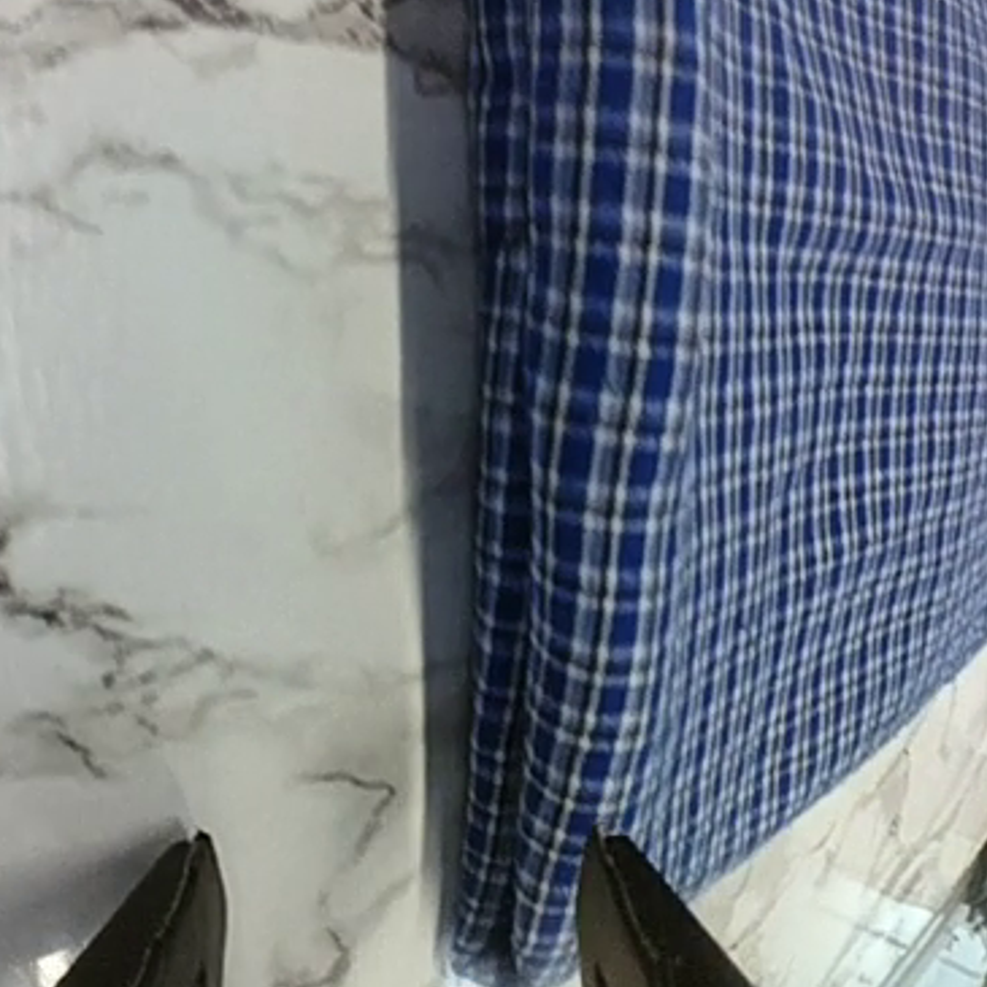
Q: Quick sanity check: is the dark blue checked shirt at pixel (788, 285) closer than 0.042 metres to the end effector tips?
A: Nope.
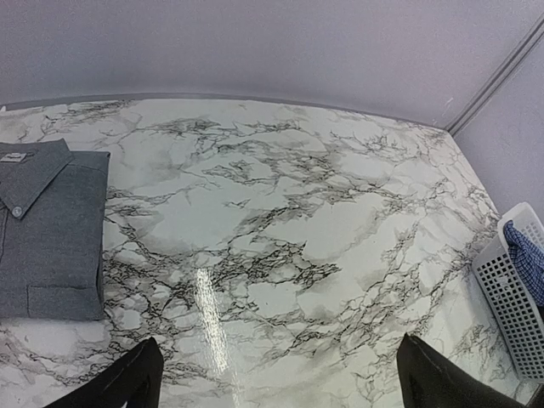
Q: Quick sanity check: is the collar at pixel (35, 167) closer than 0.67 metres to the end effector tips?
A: Yep.
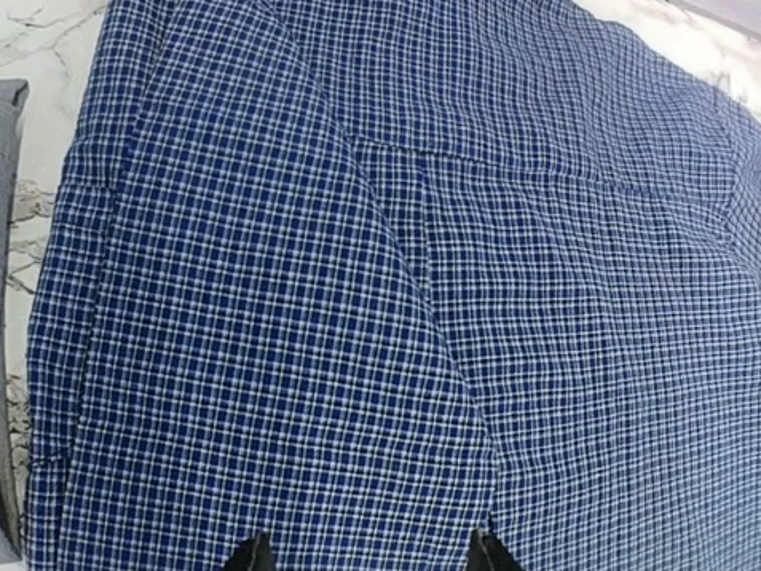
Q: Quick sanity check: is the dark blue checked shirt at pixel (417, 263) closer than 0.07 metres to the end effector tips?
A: Nope.
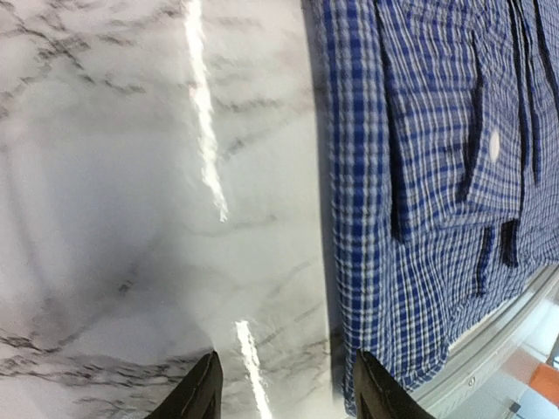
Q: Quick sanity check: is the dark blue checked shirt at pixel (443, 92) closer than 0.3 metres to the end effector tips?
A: Yep.
